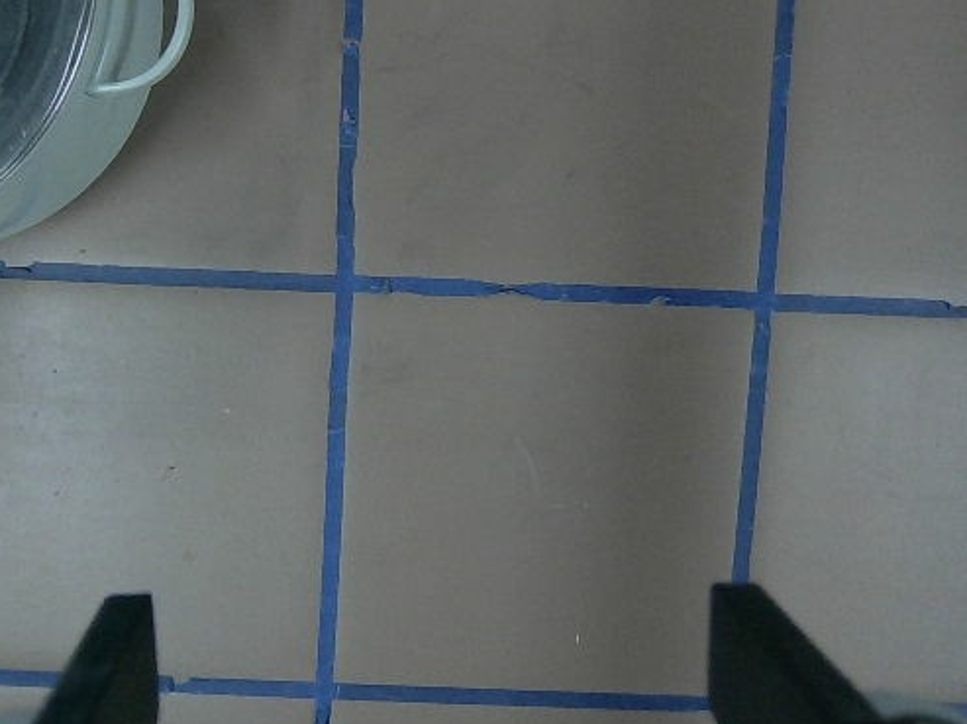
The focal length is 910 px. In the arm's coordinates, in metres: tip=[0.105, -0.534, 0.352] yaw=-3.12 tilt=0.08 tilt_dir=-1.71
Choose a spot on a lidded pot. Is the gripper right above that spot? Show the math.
Lidded pot: pixel (102, 103)
Where the gripper would land: (378, 371)
Gap right in the picture: about -0.119 m
Gap up in the picture: about 0.133 m
Picture right, in the arm's axes = (cos(yaw), sin(yaw)) = (cos(-3.12), sin(-3.12)) = (-1.000, -0.022)
Picture up, in the arm's axes = (-sin(yaw), cos(yaw)) = (0.022, -1.000)
Move = gap right * picture right + gap up * picture up = -0.119 * (-1.000, -0.022) + 0.133 * (0.022, -1.000) = (0.122, -0.130) m
New position = tip + move = (0.105, -0.534) + (0.122, -0.130) = (0.227, -0.664) m
Distance to move = sqrt(0.122^2 + (-0.130)^2) = 0.178 m
Lined up (within 0.02 m)? 0.178 >= 0.02, so no
